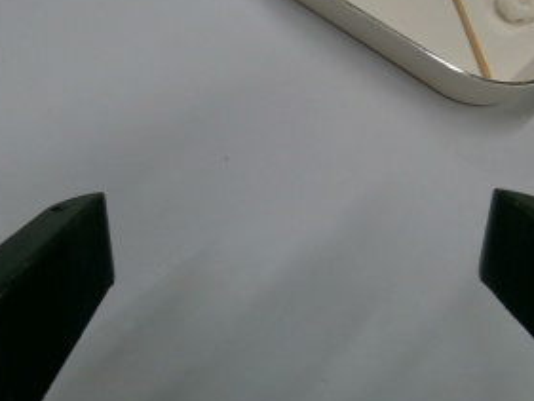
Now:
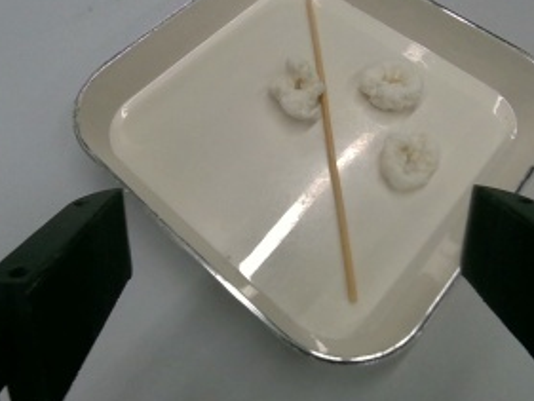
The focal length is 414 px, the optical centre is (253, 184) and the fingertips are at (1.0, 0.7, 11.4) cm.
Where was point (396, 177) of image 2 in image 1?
[513, 8]
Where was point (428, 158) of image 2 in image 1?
out of view
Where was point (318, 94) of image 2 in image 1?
out of view
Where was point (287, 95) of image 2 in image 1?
out of view
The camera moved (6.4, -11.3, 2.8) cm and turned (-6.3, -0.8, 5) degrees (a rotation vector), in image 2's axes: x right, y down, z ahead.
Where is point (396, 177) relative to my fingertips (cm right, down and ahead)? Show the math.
In image 1: (513, 8)
Lens distortion: small
With the camera's turn undone = (513, 8) rotated by (6.3, 0.8, -5) degrees = (517, -75)
Parallax in y = -75 - 177 = -252 px
Pixels from centre = -75 - 184 = -259 px
Depth = (focal length * move down - pixels from centre * move ahead) / parallax = (414 * (-11.3) - (-259) * 2.8) / (-252) = (-4678.2 - (-725.2)) / (-252) = -3953 / (-252) = 15.7 cm
Right of the camera = (x - centre x) * depth / focal length = (396 - 253) * 15.7 / 414 = 5.4 cm
Down from the camera = (y - centre y) * depth / focal length = (177 - 184) * 15.7 / 414 = -0.3 cm
Offset = (right, down, depth) - fingertips = (5.4, -0.3, 15.7) - (1.0, 0.7, 11.4) = (4.4, -1.0, 4.3) cm
If I closed now, would that point be between the fingertips? no
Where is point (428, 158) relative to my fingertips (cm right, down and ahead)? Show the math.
In image 1: out of view, so can't triangulate
Depth by eye: about 15.6 cm
Right of the camera = (x - centre x) * depth / focal length = (428 - 253) * 15.6 / 414 = 6.6 cm
Down from the camera = (y - centre y) * depth / focal length = (158 - 184) * 15.6 / 414 = -1.0 cm
Offset = (right, down, depth) - fingertips = (6.6, -1.0, 15.6) - (1.0, 0.7, 11.4) = (5.6, -1.7, 4.2) cm
If I closed now, would that point be between the fingertips? no
